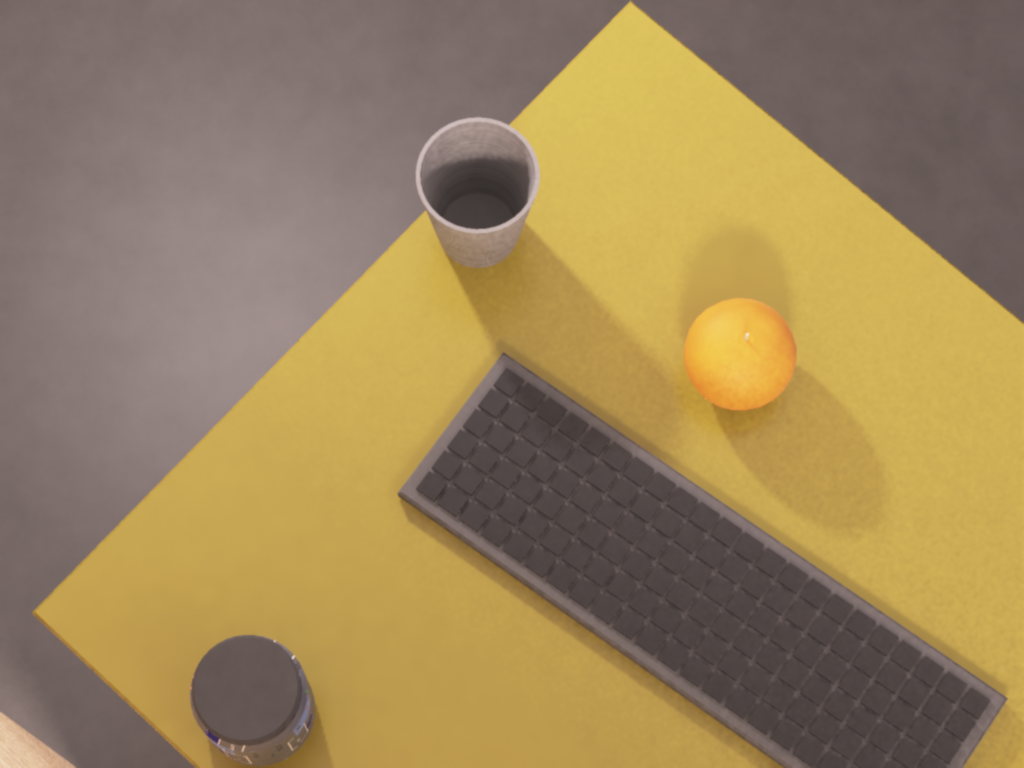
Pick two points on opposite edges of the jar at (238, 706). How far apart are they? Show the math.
Actual size ≈ 7.6 cm
Opposite edges: (200, 726), (304, 674)
Size in the image = √((304 - 200)² + (726 - 674)²) = 116 px
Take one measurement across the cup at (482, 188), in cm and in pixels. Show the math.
Actual size ≈ 10.7 cm
Opposite edges: (455, 122), (510, 252)
Size in the image = √((510 - 455)² + (252 - 122)²) = 141 px
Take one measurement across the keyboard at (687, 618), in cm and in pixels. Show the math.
Actual size ≈ 13.0 cm
Opposite edges: (650, 673), (752, 524)
Size in the image = √((752 - 650)² + (673 - 524)²) = 181 px
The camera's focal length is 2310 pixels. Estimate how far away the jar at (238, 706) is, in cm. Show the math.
Distance from the camera = focal length × actual size / size in the image = 2310 × 7.6 / 116 = 151.3 cm
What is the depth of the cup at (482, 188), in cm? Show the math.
Distance from the camera = focal length × actual size / size in the image = 2310 × 10.7 / 141 = 175.3 cm
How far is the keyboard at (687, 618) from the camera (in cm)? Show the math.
Distance from the camera = focal length × actual size / size in the image = 2310 × 13.0 / 181 = 165.9 cm
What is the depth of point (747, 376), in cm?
162.1
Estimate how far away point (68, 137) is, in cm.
258.1
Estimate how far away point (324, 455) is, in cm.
167.0
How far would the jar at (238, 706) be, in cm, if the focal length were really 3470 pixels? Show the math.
Distance from the camera = focal length × actual size / size in the image = 3470 × 7.6 / 116 = 227.3 cm
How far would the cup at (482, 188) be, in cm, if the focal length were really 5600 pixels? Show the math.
Distance from the camera = focal length × actual size / size in the image = 5600 × 10.7 / 141 = 425.0 cm
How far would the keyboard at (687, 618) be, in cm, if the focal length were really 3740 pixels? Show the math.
Distance from the camera = focal length × actual size / size in the image = 3740 × 13.0 / 181 = 268.6 cm
